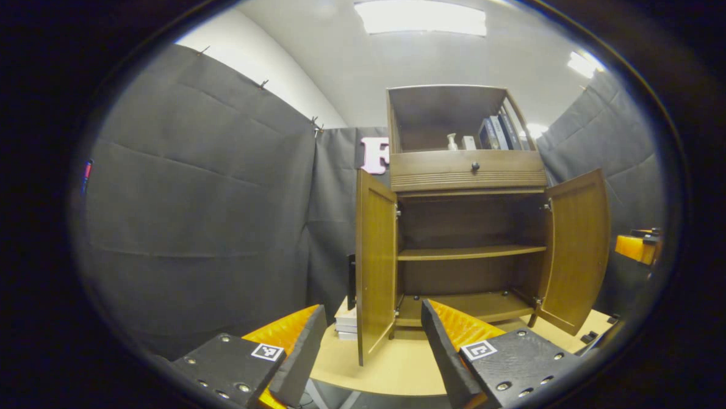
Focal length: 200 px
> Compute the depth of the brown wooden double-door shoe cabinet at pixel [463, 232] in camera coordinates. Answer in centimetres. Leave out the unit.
86.3
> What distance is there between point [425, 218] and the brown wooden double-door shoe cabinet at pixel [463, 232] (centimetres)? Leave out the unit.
21.4
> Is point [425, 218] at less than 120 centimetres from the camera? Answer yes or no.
Yes
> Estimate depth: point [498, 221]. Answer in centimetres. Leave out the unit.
81.5
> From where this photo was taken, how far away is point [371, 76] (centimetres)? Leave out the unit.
199.1
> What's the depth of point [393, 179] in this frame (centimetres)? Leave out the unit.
67.3
